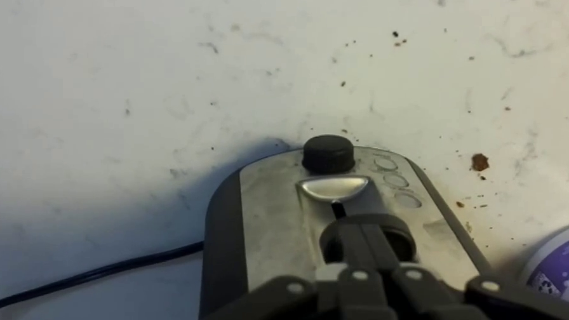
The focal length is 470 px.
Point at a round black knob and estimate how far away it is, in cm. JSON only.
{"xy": [328, 159], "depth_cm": 26.6}
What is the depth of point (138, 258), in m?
0.34
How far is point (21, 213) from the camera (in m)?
0.31
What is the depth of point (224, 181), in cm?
30.6
